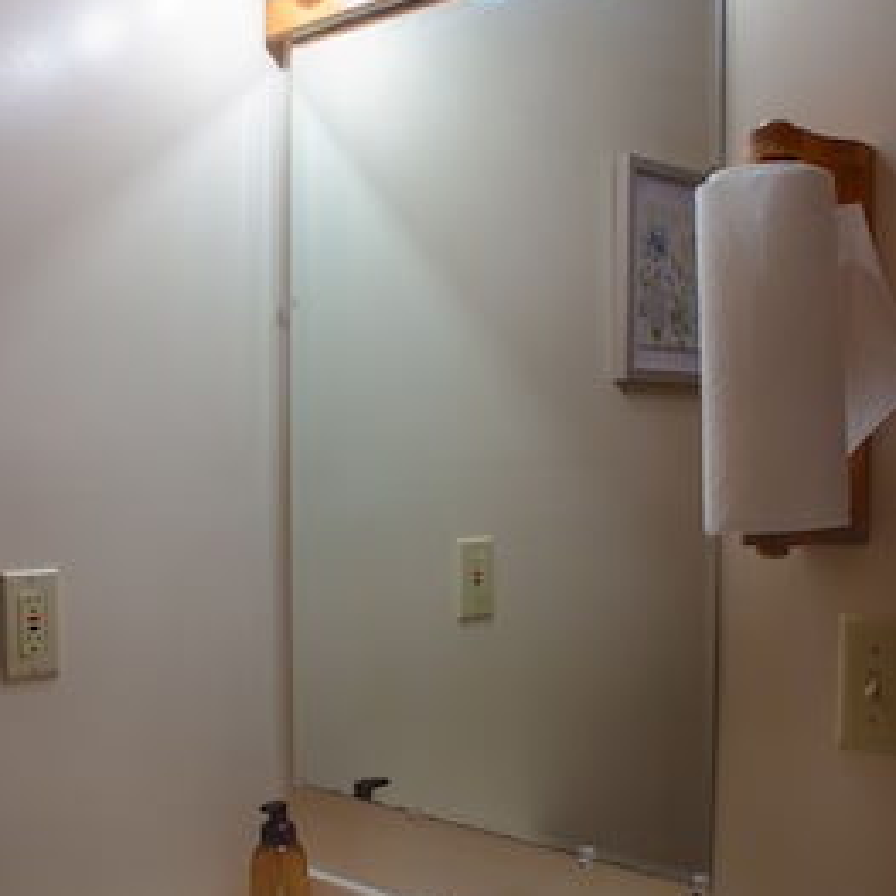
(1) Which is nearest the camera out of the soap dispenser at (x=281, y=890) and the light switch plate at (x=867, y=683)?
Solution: Comparing the soap dispenser at (x=281, y=890) with the light switch plate at (x=867, y=683), the nearer to the camera is the light switch plate.
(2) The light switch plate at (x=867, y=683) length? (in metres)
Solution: Physically, the light switch plate at (x=867, y=683) is about 0.11m in length.
